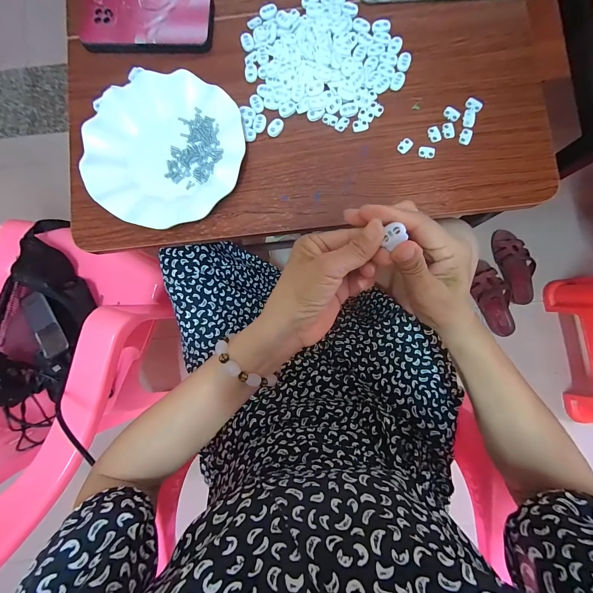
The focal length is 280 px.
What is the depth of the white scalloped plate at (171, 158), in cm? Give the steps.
Edge pixels: (83, 148), (245, 148)
Physical size ≈ 19.1 cm
Size in the image = 245 − 83 = 162 px
Distance from the camera = focal length × physical size / size in the image = 280 × 19.1 / 162 = 33.0 cm
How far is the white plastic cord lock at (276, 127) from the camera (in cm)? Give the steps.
Edge pixels: (275, 118), (275, 137)
Physical size ≈ 2.3 cm
Size in the image = 137 − 118 = 19 px
Distance from the camera = focal length × physical size / size in the image = 280 × 2.3 / 19 = 33.9 cm
